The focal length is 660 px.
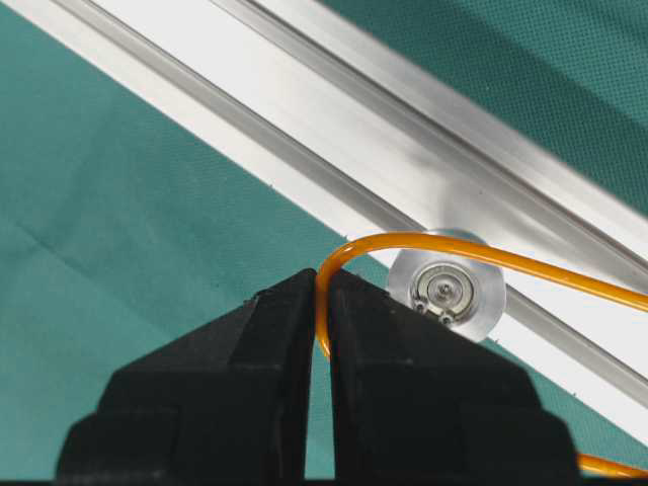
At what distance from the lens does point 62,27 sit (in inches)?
8.47

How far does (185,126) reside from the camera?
0.217 m

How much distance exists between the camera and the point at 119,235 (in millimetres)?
263

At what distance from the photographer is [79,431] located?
0.070 metres

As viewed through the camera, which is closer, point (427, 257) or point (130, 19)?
point (427, 257)

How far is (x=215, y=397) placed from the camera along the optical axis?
0.249ft

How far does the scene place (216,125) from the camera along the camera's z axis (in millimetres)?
215

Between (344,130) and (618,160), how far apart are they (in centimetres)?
8.9

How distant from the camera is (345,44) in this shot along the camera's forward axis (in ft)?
0.666

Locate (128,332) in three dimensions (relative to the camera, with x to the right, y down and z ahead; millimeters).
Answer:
(-80, 33, 274)

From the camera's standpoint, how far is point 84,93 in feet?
0.821

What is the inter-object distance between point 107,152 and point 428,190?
12.7 cm

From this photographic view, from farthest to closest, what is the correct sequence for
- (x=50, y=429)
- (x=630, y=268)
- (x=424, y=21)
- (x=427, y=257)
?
(x=50, y=429)
(x=424, y=21)
(x=630, y=268)
(x=427, y=257)

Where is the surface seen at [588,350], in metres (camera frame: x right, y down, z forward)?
(0.084, 0.031, 0.205)

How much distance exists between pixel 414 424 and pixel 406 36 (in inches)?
6.89

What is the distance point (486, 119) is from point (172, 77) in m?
0.103

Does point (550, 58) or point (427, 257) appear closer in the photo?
point (427, 257)

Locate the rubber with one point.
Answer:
(321, 303)
